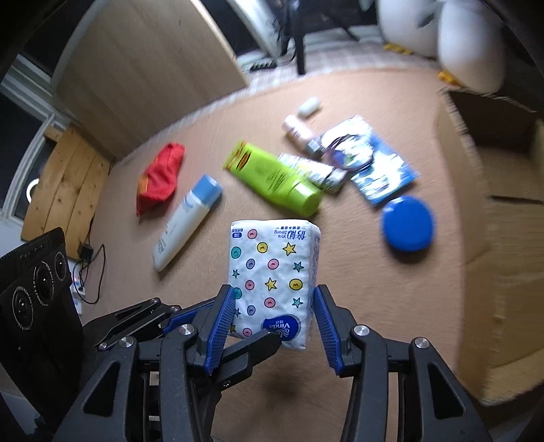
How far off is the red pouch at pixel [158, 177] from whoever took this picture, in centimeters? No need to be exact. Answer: I'd say 30 centimeters.
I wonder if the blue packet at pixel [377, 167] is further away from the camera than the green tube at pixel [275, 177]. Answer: No
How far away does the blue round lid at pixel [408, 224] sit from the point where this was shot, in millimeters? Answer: It's about 150 millimeters away.
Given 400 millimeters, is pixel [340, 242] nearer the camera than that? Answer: Yes
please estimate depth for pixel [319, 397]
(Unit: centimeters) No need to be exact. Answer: 15 centimeters, roughly.
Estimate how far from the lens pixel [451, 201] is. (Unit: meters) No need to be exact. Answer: Close to 0.15 meters.
